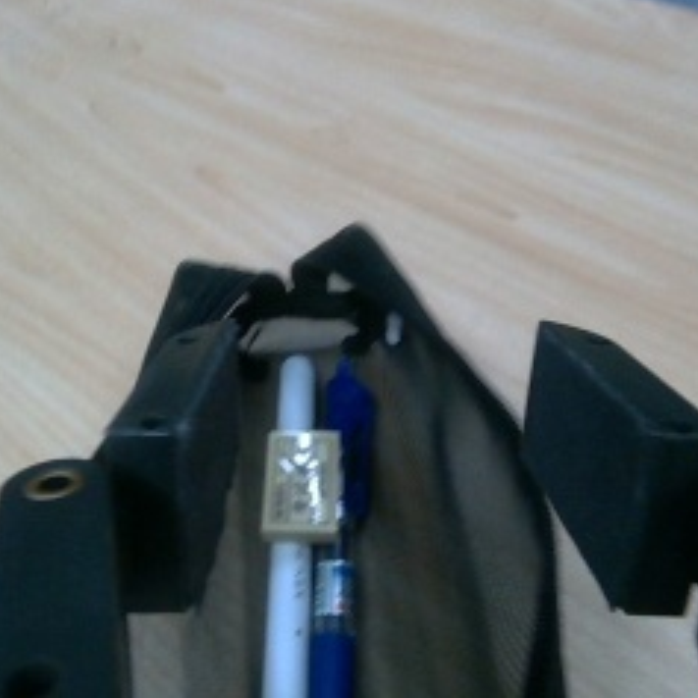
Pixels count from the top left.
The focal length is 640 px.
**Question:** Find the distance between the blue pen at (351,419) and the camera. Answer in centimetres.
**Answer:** 22.0 centimetres

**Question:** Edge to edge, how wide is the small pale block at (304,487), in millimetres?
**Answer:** 24 millimetres

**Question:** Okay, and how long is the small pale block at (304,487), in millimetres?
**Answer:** 35 millimetres

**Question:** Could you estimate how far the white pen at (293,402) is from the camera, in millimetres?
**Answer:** 224 millimetres

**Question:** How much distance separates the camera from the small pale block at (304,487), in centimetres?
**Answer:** 20.0 centimetres

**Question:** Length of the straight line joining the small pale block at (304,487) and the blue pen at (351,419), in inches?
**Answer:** 1.3 inches

